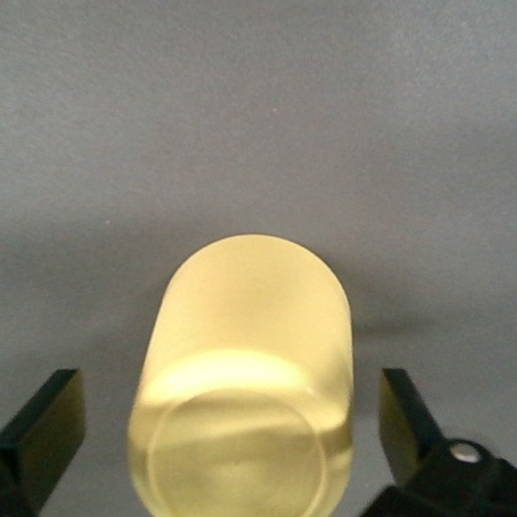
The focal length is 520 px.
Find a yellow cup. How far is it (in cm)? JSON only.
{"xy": [241, 431], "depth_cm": 12.3}
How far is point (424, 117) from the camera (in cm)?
19.2
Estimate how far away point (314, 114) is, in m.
0.192
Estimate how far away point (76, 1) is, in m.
0.185
